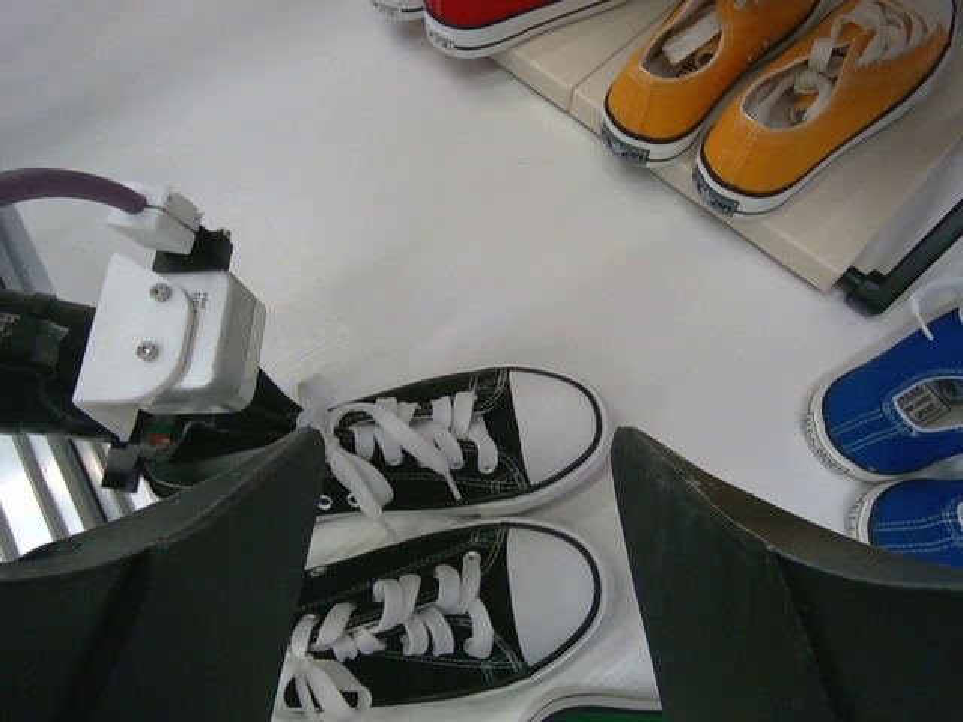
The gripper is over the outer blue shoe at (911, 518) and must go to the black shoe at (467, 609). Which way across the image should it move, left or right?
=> Left
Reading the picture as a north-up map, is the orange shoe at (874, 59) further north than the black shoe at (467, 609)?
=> Yes
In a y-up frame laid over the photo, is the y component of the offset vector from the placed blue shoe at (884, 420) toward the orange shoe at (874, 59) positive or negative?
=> Positive
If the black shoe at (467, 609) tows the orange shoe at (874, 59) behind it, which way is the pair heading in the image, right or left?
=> Left
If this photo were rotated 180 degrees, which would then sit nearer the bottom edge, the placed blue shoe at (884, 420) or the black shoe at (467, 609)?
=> The placed blue shoe
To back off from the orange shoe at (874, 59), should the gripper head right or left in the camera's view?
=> Left
